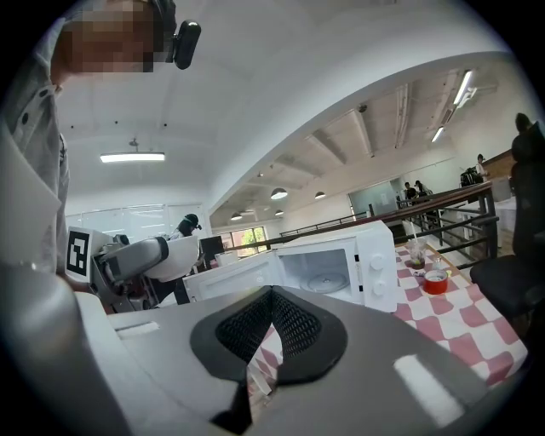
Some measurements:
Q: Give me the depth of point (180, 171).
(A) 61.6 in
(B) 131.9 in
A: B
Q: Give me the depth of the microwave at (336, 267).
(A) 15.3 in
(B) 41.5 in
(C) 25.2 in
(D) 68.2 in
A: C
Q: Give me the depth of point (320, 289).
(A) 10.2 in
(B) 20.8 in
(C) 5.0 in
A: B
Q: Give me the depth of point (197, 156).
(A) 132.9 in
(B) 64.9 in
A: A
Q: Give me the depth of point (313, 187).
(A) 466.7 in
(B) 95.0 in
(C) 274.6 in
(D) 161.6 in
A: C
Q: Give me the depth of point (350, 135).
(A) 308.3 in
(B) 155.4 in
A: B
